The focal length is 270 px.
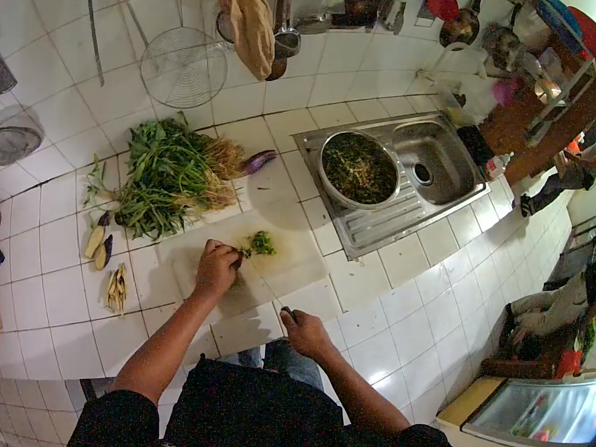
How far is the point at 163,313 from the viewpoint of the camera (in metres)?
0.55

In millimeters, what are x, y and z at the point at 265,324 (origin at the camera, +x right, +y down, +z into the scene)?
(-67, 230, 581)

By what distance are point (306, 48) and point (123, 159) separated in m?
0.60

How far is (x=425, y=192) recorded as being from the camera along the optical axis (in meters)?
0.93

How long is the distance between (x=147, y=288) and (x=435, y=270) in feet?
5.78

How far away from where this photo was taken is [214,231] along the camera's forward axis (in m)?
0.63

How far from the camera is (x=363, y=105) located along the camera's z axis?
0.85 metres

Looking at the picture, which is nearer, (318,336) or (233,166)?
(318,336)

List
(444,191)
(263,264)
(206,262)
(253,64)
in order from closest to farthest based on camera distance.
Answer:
(253,64) → (206,262) → (263,264) → (444,191)

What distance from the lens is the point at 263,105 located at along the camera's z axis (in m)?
0.74

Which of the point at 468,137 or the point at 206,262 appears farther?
the point at 468,137

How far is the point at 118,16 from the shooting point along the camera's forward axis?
1.008 ft

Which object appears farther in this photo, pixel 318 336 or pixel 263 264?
pixel 263 264

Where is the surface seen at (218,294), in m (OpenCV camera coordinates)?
(-0.162, 0.152, 0.535)

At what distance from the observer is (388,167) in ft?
2.43

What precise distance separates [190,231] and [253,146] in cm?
28.5

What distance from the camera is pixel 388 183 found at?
75.3cm

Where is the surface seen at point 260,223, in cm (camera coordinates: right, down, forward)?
(-9.3, 0.0, 65.7)

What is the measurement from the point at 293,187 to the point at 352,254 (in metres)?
0.23

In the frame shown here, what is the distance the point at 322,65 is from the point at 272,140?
26.6 centimetres

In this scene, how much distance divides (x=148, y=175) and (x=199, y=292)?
0.32m

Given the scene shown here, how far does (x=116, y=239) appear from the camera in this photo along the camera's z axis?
568 mm

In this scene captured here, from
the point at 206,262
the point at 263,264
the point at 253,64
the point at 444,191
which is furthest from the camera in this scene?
the point at 444,191
